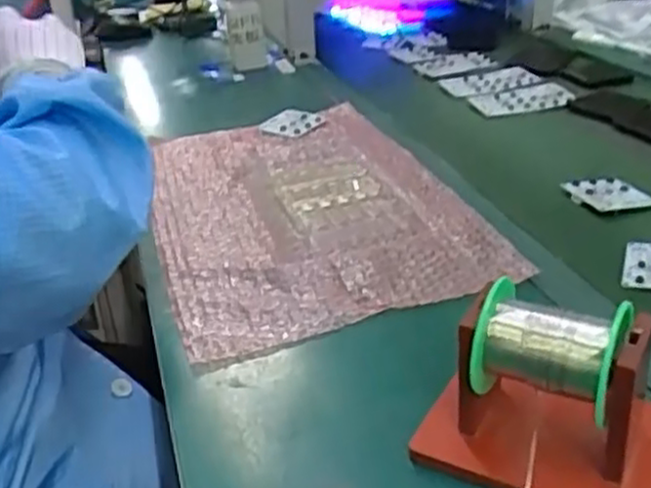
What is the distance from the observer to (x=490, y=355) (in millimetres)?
424

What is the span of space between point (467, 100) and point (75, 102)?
1.991ft

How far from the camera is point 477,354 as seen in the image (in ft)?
1.361

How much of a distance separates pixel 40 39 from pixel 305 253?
13.13 inches

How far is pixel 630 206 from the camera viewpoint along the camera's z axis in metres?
0.723

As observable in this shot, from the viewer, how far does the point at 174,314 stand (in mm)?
608

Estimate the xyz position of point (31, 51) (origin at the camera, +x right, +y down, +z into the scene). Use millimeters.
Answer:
(-290, -190, 746)

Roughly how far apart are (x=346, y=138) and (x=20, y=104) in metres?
0.395

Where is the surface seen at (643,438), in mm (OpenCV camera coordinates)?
(184, 112, 433)

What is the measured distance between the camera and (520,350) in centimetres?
41.3

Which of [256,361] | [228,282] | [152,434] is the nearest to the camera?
[256,361]

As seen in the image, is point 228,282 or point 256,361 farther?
point 228,282

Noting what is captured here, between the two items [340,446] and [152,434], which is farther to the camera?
[152,434]

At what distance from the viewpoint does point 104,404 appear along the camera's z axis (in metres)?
0.724

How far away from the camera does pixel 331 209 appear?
746 millimetres

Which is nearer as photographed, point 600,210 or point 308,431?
point 308,431

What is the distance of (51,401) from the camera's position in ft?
2.285

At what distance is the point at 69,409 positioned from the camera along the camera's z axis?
70.4 centimetres

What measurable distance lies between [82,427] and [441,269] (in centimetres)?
35.9

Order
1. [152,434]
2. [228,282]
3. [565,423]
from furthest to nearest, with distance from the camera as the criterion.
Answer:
[152,434], [228,282], [565,423]

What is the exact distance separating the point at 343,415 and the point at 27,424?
33.7 centimetres

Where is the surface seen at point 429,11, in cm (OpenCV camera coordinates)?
(20.3, -45.3, 146.2)

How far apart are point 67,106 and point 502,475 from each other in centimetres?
41.3
